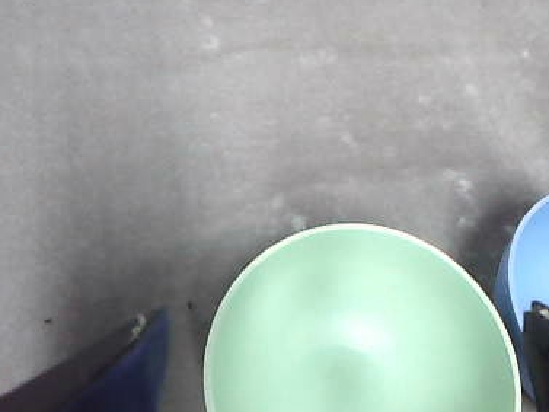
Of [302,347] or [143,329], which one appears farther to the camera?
[302,347]

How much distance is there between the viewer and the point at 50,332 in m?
0.373

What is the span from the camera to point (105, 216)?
0.411 metres

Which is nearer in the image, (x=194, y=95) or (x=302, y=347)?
(x=302, y=347)

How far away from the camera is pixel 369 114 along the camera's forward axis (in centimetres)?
47.6

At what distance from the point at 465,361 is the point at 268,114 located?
0.219 meters

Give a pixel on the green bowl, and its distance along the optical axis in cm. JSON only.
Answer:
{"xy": [363, 383], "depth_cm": 37.1}

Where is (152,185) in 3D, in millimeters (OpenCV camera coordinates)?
(-76, -13, 425)

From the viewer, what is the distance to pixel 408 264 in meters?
0.350

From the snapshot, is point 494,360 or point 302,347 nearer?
point 494,360

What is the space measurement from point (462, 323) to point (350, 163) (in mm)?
152

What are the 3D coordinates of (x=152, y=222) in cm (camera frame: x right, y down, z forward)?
(-7.3, 1.0, 41.3)

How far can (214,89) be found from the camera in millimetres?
470

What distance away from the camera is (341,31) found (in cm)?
51.5

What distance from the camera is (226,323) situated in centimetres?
31.5

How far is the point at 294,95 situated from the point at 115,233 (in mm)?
161

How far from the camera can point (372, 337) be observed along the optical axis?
1.244 feet

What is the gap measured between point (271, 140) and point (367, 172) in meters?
0.070
